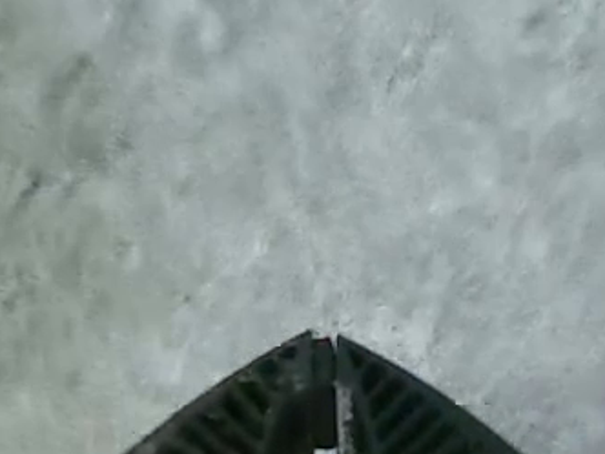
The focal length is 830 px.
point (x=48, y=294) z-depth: 202 millimeters
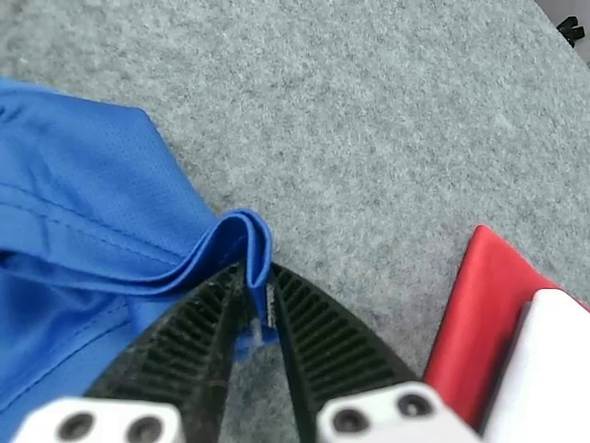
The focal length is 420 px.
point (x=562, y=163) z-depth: 264 millimeters
